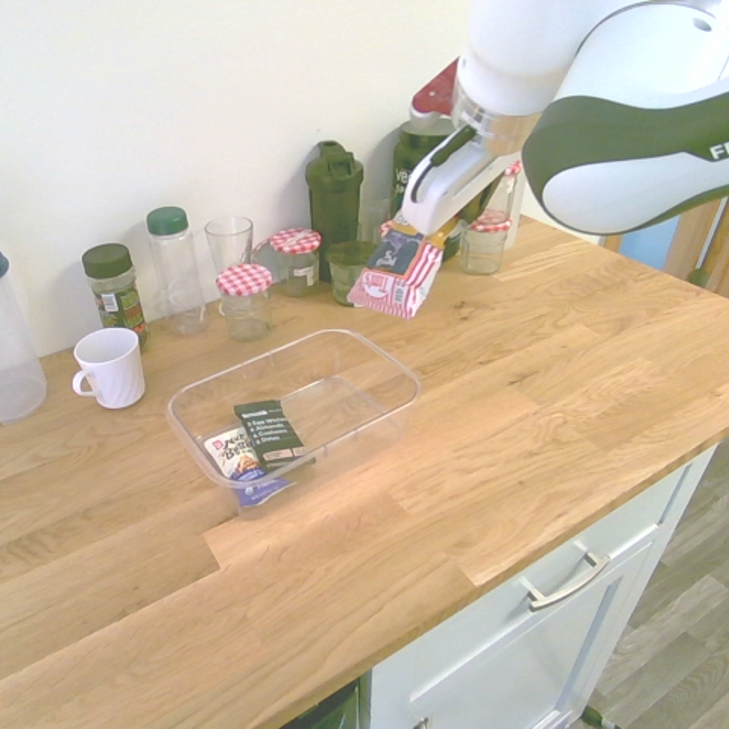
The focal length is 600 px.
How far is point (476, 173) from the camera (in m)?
0.53
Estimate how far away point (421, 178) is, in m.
0.49
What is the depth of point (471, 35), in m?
0.41
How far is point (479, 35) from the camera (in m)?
0.40
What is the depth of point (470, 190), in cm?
54.5
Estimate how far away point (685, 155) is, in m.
0.31
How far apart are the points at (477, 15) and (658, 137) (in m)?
0.15
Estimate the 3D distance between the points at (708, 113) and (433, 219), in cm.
25.0
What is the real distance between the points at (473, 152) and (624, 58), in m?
0.16
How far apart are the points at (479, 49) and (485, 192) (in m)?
0.21
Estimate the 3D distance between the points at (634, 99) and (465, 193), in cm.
21.6
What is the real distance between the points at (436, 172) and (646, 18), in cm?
17.5
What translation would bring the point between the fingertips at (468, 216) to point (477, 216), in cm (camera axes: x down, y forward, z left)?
0.4, -1.6, -0.5
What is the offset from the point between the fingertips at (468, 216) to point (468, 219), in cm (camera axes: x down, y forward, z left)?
0.8, -1.9, 0.6
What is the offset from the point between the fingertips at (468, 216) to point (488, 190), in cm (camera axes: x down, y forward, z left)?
-1.2, -6.0, -0.2
